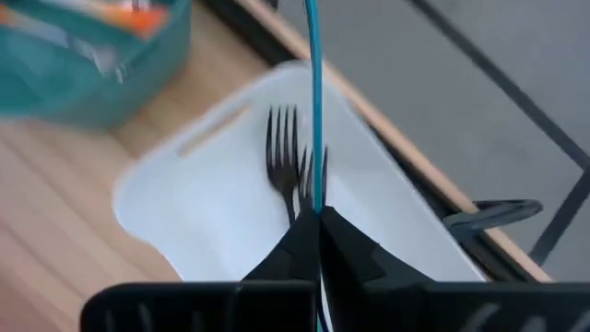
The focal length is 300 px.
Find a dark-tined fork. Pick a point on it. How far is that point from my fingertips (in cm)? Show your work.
Where the fingertips would meet: at (321, 218), depth: about 10.9 cm
Dark-tined fork: at (281, 157), depth: about 23.5 cm
Ahead = object depth - fingertip depth = 23.5 - 10.9 = 12.6 cm
Right of the fingertips: about -1.9 cm
Down from the fingertips: about -2.6 cm
Straight-line distance = sqrt(ahead^2 + right^2 + down^2) = sqrt(12.6^2 + (-1.9)^2 + (-2.6)^2) = 13.0 cm
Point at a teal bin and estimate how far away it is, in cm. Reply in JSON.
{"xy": [56, 90], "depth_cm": 22.9}
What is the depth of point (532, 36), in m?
1.401
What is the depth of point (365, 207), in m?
0.244
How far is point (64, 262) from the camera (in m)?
0.214
